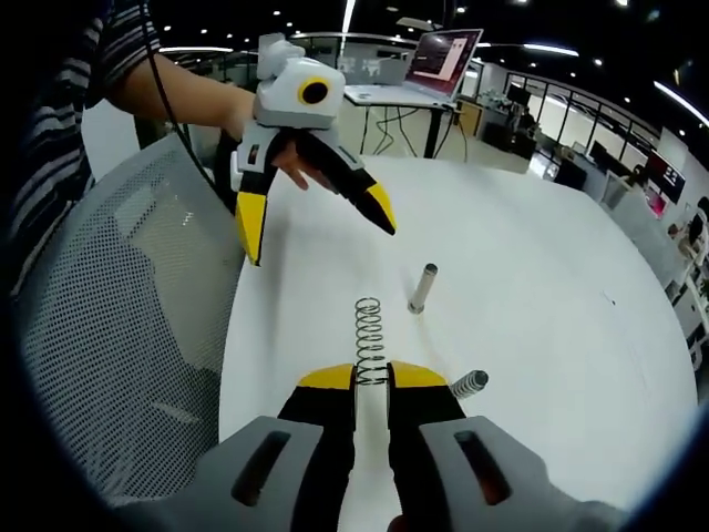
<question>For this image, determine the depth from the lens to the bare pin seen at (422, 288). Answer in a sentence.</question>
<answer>Judging by eye, the bare pin seen at (422, 288) is 0.203 metres from the camera.</answer>
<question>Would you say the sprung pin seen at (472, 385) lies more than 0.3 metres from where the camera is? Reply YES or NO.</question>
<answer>NO</answer>
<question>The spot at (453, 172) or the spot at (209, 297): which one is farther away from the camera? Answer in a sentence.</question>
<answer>Of the spot at (453, 172) and the spot at (209, 297), the one with the larger depth is the spot at (453, 172).</answer>
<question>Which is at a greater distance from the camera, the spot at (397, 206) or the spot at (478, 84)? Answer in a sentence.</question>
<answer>Measured from the camera, the farther of the spot at (397, 206) and the spot at (478, 84) is the spot at (478, 84).</answer>
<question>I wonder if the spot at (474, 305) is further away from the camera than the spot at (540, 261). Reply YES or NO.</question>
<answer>NO</answer>
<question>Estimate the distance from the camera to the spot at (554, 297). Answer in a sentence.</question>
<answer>The spot at (554, 297) appears at a camera distance of 0.245 metres.</answer>
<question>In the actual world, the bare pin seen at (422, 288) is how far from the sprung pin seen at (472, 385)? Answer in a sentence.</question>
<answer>Measured in 3D, the distance from the bare pin seen at (422, 288) to the sprung pin seen at (472, 385) is 0.097 metres.</answer>
